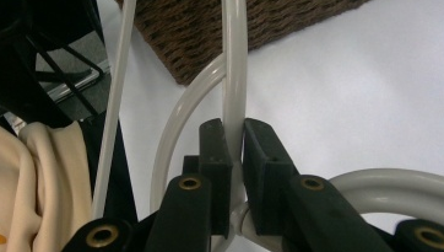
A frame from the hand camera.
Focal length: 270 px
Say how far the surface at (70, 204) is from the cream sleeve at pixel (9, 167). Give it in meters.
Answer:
0.083 m.
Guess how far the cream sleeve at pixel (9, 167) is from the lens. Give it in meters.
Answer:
0.303 m.
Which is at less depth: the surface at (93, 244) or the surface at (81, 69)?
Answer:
The surface at (93, 244).
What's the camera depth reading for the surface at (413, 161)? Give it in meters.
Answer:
0.199 m.
